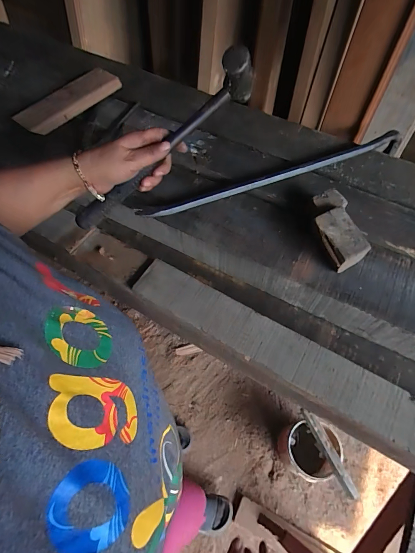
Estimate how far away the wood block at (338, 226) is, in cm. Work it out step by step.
Edges: (321, 193), (356, 264)
Physical span ≈ 13.7 cm
Apparent span = √((356 - 321)² + (264 - 193)²) = 79 px
Focal length ≈ 310 px
Distance = focal length · physical span / apparent span = 310 · 13.7 / 79 = 53.8 cm
